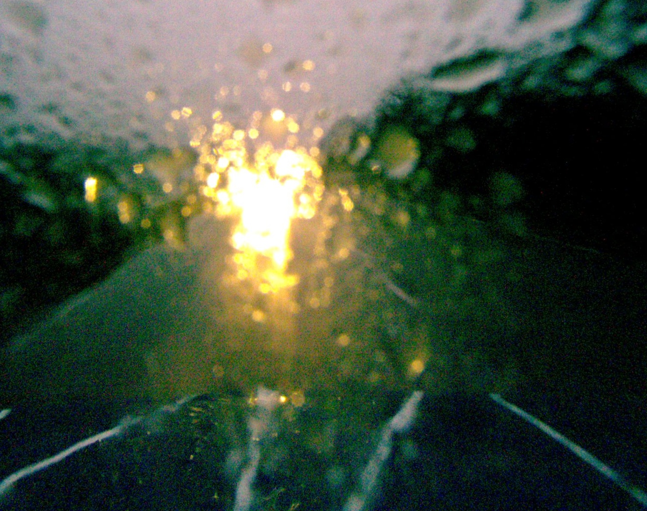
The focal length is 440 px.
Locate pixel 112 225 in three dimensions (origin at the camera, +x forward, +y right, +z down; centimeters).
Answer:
(1811, -906, -122)

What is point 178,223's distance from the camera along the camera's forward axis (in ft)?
43.7

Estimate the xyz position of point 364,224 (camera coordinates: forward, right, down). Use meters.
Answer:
(12.71, 1.12, -0.92)

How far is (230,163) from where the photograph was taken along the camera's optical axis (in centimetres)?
5277

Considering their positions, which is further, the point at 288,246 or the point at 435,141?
the point at 435,141

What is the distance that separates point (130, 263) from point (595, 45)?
48.3 ft

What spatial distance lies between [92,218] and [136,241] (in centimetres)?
901

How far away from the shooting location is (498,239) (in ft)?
33.1

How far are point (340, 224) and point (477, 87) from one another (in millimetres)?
17772

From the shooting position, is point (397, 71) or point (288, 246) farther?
point (397, 71)

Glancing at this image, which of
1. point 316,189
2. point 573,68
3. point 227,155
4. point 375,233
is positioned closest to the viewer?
point 375,233

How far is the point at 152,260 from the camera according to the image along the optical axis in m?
8.15

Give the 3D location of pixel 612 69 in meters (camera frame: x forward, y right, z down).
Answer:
(12.74, 8.09, -5.26)

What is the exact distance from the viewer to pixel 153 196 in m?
65.6

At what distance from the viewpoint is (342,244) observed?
9445mm

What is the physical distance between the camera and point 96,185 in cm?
1911

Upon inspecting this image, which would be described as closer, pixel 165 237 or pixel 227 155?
pixel 165 237

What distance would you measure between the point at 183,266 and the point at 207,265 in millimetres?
419

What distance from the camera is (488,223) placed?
489 inches

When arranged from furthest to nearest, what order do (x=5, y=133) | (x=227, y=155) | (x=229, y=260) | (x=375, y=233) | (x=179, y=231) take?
(x=227, y=155) → (x=5, y=133) → (x=179, y=231) → (x=375, y=233) → (x=229, y=260)

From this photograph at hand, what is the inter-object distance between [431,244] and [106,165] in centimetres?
1703

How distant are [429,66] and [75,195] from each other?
38.4m

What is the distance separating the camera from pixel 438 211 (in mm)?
15493
